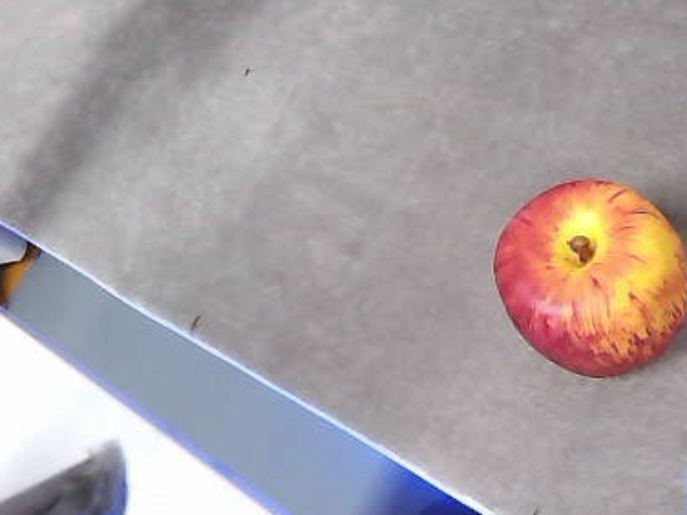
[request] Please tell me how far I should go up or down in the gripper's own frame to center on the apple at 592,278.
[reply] Down: 2.1 cm.
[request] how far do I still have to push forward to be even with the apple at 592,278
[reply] 15.9 cm.
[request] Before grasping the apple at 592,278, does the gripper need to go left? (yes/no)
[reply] No.
